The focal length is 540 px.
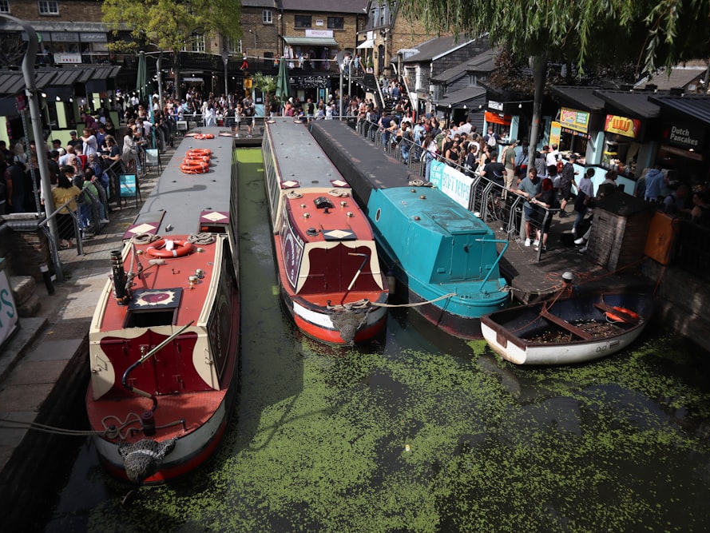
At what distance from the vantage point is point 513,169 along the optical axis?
17339 millimetres

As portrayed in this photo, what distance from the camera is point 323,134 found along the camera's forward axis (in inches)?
993

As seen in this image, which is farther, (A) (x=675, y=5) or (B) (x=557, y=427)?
(B) (x=557, y=427)

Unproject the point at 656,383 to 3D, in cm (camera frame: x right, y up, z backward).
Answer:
(571, -222, -1029)

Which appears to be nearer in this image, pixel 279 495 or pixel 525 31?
pixel 279 495

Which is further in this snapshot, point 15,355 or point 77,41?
point 77,41

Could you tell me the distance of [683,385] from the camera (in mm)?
10264

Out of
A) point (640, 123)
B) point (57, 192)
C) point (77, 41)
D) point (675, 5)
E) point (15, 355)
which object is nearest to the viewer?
point (675, 5)

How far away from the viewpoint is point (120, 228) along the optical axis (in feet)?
51.5

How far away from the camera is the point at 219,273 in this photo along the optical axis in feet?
30.5

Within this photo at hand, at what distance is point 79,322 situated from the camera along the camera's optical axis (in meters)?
10.2

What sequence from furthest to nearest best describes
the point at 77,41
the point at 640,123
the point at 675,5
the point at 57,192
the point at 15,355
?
the point at 77,41 > the point at 640,123 > the point at 57,192 > the point at 15,355 > the point at 675,5

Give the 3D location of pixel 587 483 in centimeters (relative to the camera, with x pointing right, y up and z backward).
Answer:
(339, -317, -792)

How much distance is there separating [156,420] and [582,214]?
12.2 meters

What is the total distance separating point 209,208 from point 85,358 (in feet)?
14.6

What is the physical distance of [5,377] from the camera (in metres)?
8.36

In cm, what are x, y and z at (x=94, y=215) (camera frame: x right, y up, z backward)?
(-724, 142, -1508)

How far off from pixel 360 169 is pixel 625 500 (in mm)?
12457

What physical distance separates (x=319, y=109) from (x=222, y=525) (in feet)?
103

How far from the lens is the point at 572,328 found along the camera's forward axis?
428 inches

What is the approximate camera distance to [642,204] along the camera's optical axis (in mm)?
12999

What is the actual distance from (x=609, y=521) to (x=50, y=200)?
1199 cm

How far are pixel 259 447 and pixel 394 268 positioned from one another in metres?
6.01
